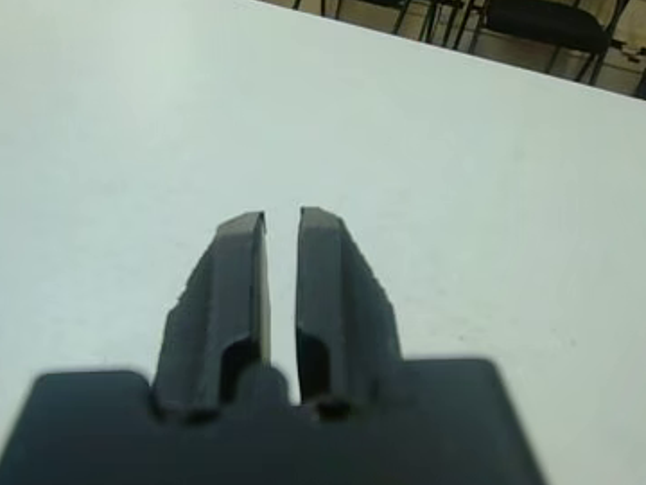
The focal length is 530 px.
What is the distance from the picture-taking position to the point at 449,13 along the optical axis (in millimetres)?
2514

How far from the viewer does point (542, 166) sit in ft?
1.323

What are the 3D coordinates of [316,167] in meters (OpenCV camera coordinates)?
(-0.004, -0.048, 0.345)

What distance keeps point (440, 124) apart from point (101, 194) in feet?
0.884

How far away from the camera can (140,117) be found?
1.180ft

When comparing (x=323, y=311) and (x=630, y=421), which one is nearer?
(x=323, y=311)

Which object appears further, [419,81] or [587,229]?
[419,81]

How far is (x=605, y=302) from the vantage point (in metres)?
0.288

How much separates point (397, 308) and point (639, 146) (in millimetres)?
326

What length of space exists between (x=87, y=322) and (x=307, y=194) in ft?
0.496

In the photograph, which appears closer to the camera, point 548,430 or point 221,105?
point 548,430

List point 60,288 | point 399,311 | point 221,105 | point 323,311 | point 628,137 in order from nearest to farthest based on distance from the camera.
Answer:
point 323,311, point 60,288, point 399,311, point 221,105, point 628,137

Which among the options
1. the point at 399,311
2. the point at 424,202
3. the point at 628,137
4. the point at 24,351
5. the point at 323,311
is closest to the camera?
the point at 323,311

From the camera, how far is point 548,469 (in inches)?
7.90

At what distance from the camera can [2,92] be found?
0.353 m

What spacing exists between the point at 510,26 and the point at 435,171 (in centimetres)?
204.8

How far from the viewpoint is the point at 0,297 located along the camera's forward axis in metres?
0.213

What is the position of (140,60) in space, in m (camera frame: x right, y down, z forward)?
(-0.153, -0.154, 0.438)

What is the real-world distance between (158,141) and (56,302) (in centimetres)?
15.2

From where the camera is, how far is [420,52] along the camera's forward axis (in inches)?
22.07

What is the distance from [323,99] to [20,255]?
0.890ft

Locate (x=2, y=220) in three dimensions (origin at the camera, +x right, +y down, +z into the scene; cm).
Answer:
(-15.7, -1.1, 25.0)

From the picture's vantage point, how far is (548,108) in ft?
1.622
